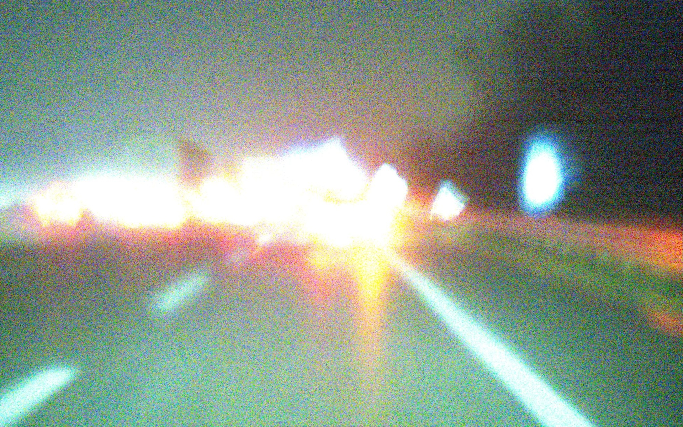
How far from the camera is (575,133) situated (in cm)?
3739

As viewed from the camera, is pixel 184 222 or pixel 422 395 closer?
pixel 422 395

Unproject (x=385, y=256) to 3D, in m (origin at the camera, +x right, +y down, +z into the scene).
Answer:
(1.16, 1.18, 30.50)

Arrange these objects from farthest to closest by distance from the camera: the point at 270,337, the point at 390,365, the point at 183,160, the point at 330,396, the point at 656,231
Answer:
1. the point at 183,160
2. the point at 656,231
3. the point at 270,337
4. the point at 390,365
5. the point at 330,396

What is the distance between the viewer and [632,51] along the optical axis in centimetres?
3671

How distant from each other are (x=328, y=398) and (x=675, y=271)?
1241 cm

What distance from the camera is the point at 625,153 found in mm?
36893

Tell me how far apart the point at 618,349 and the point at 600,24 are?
85.5ft

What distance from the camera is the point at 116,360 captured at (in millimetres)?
11229

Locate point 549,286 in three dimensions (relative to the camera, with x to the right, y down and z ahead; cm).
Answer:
(648, 235, 3750)

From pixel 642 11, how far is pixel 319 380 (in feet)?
99.8

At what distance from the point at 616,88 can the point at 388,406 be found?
2974 cm

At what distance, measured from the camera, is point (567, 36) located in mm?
37026

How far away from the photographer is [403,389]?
31.8 feet

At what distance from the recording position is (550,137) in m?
37.5

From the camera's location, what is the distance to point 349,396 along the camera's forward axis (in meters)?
9.23

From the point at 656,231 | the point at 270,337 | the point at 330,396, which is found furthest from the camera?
the point at 656,231

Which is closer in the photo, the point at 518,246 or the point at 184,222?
the point at 518,246

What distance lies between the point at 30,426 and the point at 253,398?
1.73 metres

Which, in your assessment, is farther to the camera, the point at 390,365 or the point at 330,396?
the point at 390,365

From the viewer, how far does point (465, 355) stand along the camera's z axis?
457 inches

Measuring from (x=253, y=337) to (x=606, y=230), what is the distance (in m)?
26.1

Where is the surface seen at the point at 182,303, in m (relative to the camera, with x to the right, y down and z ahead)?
(-2.16, 1.29, 16.77)
